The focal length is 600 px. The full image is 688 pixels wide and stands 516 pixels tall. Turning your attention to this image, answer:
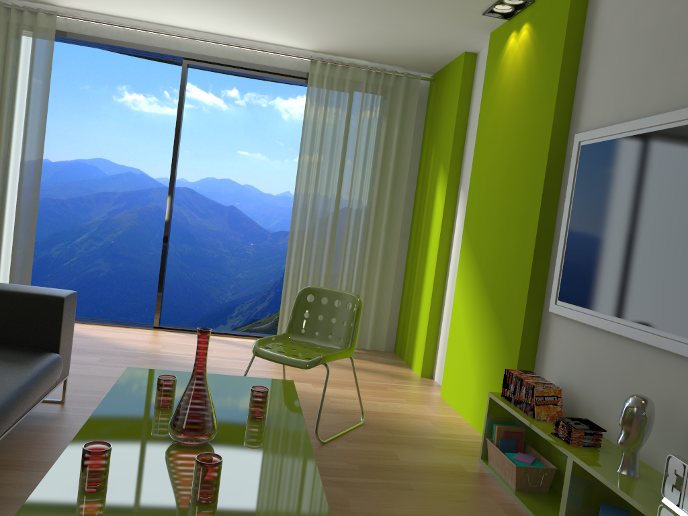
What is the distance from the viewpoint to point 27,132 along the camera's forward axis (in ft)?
16.2

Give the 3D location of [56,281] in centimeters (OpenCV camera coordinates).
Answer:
(-512, 42, 1059)

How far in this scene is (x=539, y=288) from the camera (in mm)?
3248

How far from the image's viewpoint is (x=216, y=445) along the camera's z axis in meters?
2.06

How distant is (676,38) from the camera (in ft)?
8.04

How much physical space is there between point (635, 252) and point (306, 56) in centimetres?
362

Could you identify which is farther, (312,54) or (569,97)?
(312,54)

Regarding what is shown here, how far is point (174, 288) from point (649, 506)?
1035 centimetres

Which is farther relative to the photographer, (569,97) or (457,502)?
(569,97)

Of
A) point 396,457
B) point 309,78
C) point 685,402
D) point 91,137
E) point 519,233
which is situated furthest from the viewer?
point 91,137

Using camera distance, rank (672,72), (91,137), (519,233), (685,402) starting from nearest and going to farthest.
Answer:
(685,402) < (672,72) < (519,233) < (91,137)

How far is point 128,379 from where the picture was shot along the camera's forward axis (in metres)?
2.68

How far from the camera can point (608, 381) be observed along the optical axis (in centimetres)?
263

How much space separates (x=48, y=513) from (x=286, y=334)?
2.18m

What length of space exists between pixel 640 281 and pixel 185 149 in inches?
391

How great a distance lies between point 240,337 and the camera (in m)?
5.48

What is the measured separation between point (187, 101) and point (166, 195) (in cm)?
178

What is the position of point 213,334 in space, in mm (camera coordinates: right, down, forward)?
(-1193, 696, 5440)

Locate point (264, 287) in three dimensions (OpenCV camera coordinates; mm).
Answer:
(-1557, 571, 11649)

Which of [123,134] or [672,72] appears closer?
[672,72]

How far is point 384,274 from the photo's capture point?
18.2 ft

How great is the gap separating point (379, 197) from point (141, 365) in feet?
8.34

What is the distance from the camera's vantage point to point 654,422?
232cm
